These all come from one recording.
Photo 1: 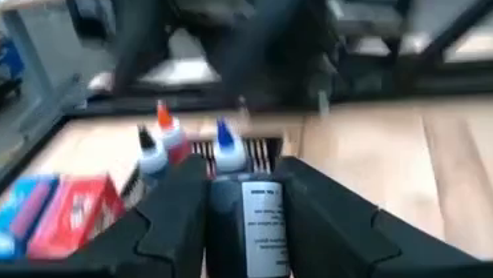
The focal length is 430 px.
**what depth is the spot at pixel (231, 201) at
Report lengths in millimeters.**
Roughly 97 millimetres.

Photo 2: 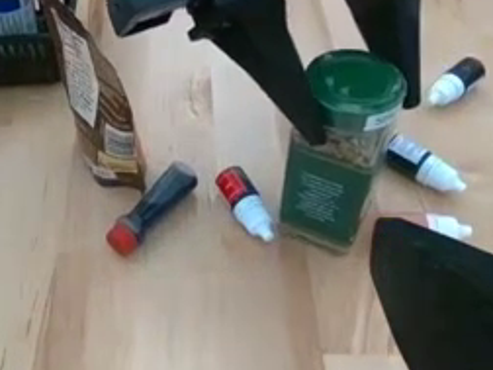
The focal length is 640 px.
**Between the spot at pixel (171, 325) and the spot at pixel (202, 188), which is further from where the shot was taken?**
the spot at pixel (202, 188)

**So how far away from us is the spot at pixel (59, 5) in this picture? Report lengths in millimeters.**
It's 318 millimetres away.

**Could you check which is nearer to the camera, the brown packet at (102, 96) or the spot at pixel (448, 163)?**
The nearer one is the brown packet at (102, 96).

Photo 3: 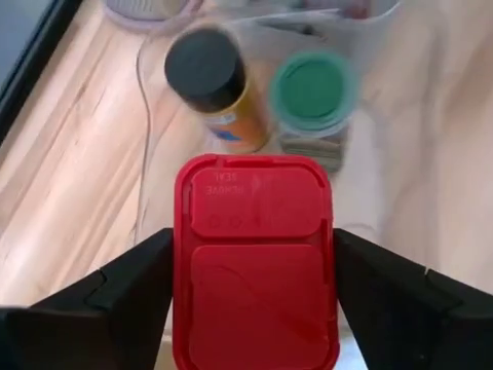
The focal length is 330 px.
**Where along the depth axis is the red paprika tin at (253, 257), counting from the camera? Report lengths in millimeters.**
95 millimetres.

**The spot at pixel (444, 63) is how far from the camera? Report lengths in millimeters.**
265 millimetres from the camera.

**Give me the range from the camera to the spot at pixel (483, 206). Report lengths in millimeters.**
Estimated at 243 millimetres.

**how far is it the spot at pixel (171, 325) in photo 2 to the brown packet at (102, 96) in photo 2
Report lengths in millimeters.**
127 millimetres

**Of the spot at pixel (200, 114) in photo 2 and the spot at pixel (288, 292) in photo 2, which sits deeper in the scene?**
The spot at pixel (200, 114) in photo 2.

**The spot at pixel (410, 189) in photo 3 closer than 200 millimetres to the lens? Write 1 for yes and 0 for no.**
0

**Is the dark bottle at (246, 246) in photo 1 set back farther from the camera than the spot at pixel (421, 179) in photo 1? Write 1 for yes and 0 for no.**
0

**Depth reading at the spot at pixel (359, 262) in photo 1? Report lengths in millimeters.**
Looks like 64 millimetres.

